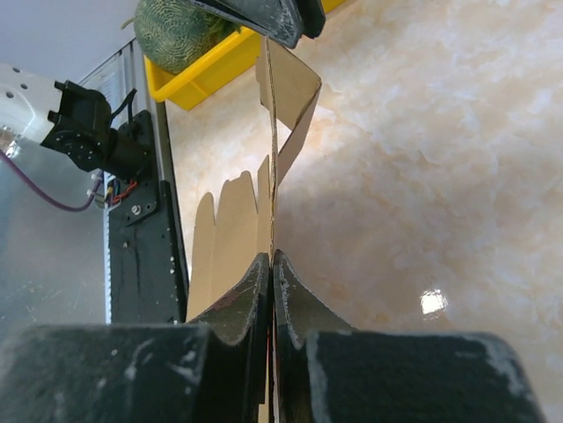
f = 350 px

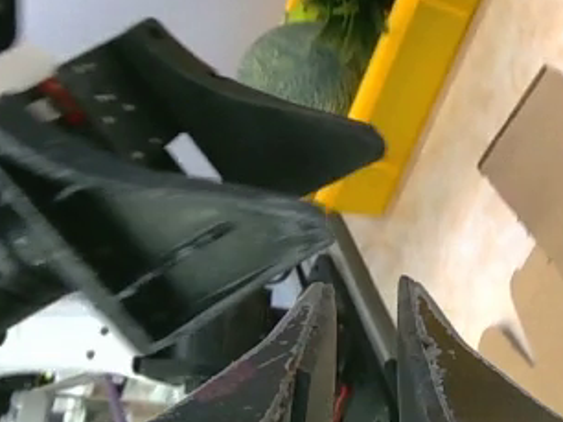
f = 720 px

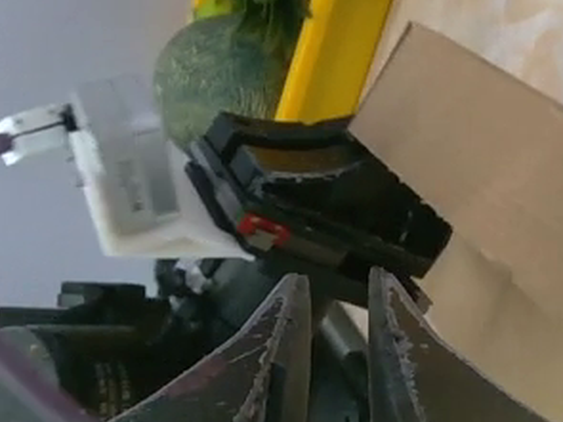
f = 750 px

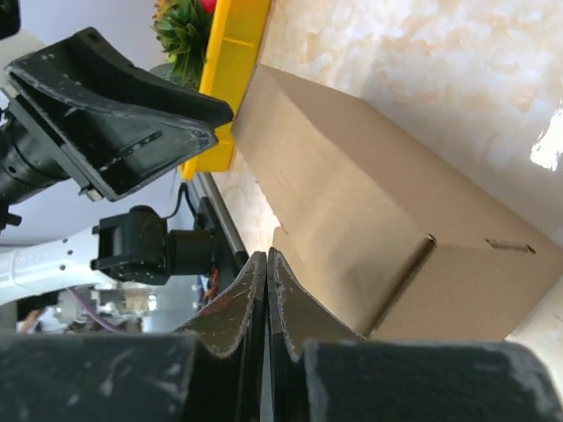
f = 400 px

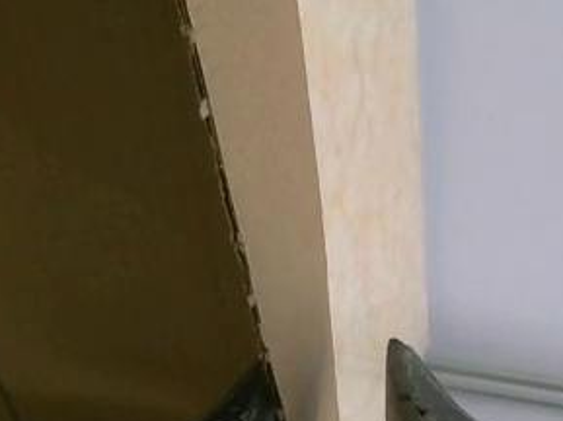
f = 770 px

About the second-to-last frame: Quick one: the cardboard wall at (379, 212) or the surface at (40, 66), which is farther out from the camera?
The surface at (40, 66).

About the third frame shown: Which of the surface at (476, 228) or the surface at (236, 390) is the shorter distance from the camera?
The surface at (236, 390).

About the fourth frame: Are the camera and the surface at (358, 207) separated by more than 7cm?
Yes.

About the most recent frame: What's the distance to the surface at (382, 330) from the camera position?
Approx. 62.3cm.

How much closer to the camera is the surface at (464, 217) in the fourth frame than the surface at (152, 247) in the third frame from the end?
11.7cm.

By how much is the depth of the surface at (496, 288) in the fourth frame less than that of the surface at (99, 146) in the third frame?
9.4cm.

